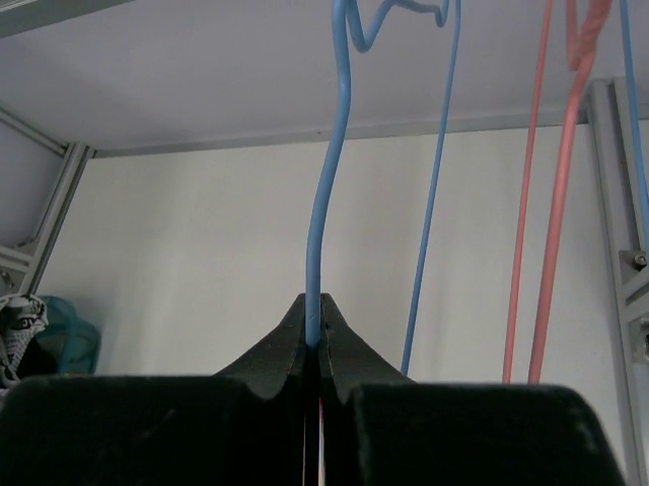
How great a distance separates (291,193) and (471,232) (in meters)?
0.290

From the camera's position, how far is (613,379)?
424 millimetres

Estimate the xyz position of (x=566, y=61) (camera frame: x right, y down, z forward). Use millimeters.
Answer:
(298, -228, 483)

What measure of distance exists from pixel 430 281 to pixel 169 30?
48.8cm

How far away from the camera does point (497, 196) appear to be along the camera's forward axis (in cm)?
53.8

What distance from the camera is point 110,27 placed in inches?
21.36

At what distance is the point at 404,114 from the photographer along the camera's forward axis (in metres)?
0.624

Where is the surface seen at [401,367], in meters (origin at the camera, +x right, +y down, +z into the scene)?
(0.097, 0.154, 0.505)

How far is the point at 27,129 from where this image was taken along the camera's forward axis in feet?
2.718

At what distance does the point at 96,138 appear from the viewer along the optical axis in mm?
853

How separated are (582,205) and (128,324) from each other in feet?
2.353

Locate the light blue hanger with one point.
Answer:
(322, 203)

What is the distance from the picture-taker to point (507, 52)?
0.484 meters

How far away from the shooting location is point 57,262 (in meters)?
0.805

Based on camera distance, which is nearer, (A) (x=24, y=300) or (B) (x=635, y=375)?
(B) (x=635, y=375)

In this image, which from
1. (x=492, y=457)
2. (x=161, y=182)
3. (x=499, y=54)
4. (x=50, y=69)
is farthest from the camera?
(x=161, y=182)

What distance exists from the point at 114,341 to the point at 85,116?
447 mm

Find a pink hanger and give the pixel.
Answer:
[557,224]

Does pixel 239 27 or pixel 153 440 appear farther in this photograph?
pixel 239 27
